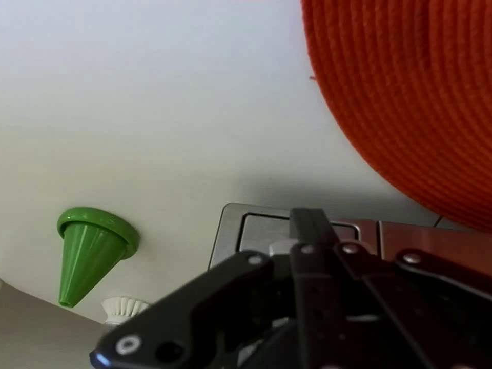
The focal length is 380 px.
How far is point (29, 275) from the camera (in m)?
0.45
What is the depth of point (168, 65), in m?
0.19
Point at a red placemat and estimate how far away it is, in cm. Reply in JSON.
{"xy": [441, 70], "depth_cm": 16.1}
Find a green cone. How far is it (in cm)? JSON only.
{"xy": [101, 239], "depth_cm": 30.5}
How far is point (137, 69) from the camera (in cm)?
19.1
